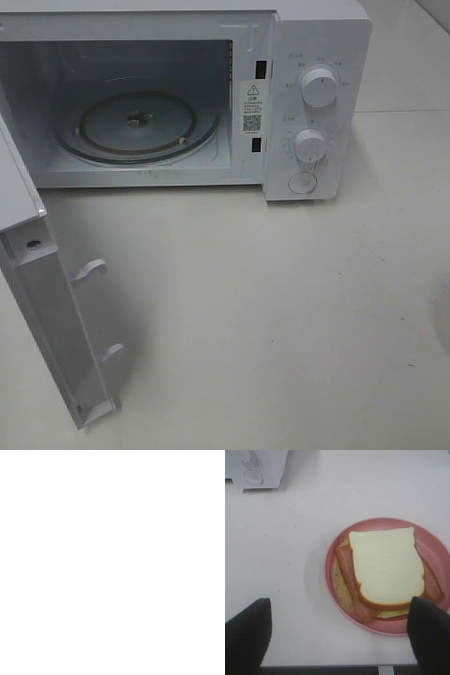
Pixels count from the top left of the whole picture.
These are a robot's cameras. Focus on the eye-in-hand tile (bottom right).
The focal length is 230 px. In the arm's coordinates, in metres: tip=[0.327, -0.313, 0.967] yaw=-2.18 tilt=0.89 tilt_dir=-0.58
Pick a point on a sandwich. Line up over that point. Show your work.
Sandwich: pixel (386, 567)
Where the gripper would land: (340, 661)
Offset right in the image ≈ 0.069 m
Offset up in the image ≈ 0.120 m
Image right, in the arm's axes = (cos(yaw), sin(yaw)) = (cos(-2.18), sin(-2.18)) = (-0.572, -0.820)
Image up, in the arm's axes = (-sin(yaw), cos(yaw)) = (0.820, -0.572)
Move = offset right · image right + offset up · image up = 0.069 · (-0.572, -0.820) + 0.120 · (0.820, -0.572) = (0.059, -0.125) m
Target = tip + move = (0.327, -0.313) + (0.059, -0.125) = (0.386, -0.438) m
Distance to move = √(0.059² + (-0.125)²) = 0.138 m
Lined up before moving (within 0.02 m)? 0.138 ≥ 0.02, so no
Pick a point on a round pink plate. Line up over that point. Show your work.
Round pink plate: pixel (438, 555)
Where the gripper would land: (340, 661)
Offset right in the image ≈ 0.165 m
Offset up in the image ≈ 0.160 m
Image right, in the arm's axes = (cos(yaw), sin(yaw)) = (cos(-2.18), sin(-2.18)) = (-0.572, -0.820)
Image up, in the arm's axes = (-sin(yaw), cos(yaw)) = (0.820, -0.572)
Move = offset right · image right + offset up · image up = 0.165 · (-0.572, -0.820) + 0.160 · (0.820, -0.572) = (0.037, -0.227) m
Target = tip + move = (0.327, -0.313) + (0.037, -0.227) = (0.364, -0.540) m
Distance to move = √(0.037² + (-0.227)²) = 0.230 m
Lined up before moving (within 0.02 m)? 0.230 ≥ 0.02, so no
